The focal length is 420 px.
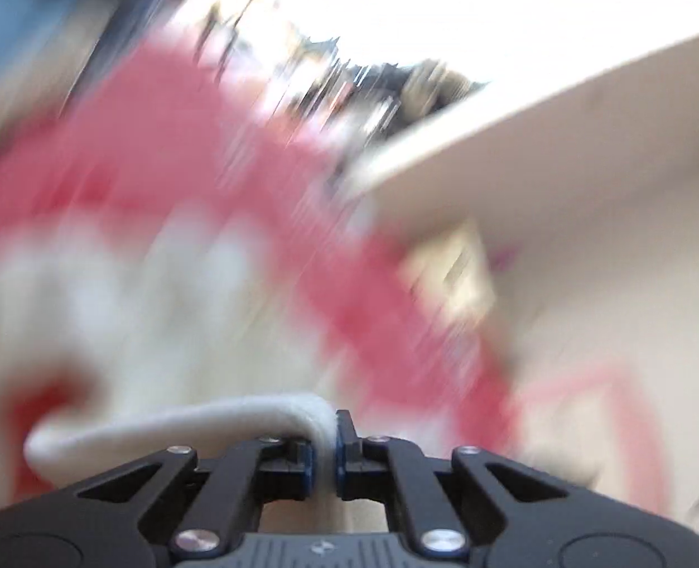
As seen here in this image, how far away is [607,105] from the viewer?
153.3 centimetres

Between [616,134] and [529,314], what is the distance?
101.9cm

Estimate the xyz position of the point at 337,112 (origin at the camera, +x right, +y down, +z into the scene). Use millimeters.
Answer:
(-55, -979, 2251)

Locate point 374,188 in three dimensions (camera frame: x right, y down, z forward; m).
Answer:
(0.121, -0.450, 1.942)

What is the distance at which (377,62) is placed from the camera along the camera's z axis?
9.542 feet

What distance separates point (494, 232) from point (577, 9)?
215.3cm

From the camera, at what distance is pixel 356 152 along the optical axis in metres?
2.083

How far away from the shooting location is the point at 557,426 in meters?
1.441

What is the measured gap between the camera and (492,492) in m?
0.071

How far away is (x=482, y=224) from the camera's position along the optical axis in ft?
6.444

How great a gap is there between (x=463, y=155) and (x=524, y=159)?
0.953 feet

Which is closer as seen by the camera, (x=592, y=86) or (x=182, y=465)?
(x=182, y=465)

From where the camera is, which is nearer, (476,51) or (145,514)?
(145,514)

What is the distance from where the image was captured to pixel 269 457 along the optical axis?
0.097 meters

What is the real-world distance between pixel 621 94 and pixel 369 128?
1.327m

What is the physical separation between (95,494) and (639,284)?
217.9 centimetres

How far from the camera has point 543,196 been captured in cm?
186.4

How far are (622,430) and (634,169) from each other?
128.6 cm

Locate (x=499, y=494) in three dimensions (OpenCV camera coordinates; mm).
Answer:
(30, 40, 70)

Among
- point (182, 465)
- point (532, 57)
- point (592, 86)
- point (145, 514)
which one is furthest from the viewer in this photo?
point (532, 57)

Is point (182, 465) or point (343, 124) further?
point (343, 124)

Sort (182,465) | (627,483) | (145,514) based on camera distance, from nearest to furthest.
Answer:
(145,514) → (182,465) → (627,483)

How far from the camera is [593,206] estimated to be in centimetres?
188.2
